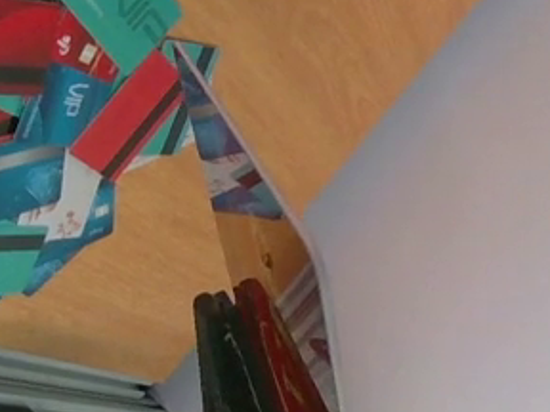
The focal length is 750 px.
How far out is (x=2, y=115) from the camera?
0.444 meters

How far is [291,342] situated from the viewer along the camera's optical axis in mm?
114

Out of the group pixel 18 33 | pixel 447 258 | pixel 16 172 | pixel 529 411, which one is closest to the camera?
pixel 18 33

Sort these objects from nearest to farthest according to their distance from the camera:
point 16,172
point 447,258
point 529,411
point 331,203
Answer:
point 16,172 < point 529,411 < point 447,258 < point 331,203

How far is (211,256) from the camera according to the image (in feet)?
2.260

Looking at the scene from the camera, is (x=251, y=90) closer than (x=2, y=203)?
No

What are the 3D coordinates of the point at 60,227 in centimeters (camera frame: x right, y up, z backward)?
(-14.1, -1.6, -52.7)

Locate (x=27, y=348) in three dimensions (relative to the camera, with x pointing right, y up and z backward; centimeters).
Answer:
(-18.1, -10.7, -57.6)

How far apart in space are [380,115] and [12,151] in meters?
0.416

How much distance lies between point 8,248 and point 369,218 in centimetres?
38.9

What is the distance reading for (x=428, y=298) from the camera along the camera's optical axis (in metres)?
0.741

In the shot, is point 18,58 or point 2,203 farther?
point 2,203

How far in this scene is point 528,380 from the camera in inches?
27.01

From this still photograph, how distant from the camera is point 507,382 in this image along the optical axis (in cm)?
69.2

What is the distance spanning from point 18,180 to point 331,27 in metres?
0.279

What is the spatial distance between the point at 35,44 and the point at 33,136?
0.191 ft

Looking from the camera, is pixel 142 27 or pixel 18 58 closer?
pixel 18 58

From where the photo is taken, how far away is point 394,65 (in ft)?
2.416

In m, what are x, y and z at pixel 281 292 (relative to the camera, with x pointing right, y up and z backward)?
(0.001, -0.014, -0.116)

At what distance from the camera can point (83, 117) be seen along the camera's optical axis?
485 mm

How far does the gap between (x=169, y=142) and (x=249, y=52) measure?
0.088 meters

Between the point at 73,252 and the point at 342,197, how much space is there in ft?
1.084

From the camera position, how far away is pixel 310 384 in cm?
11.1
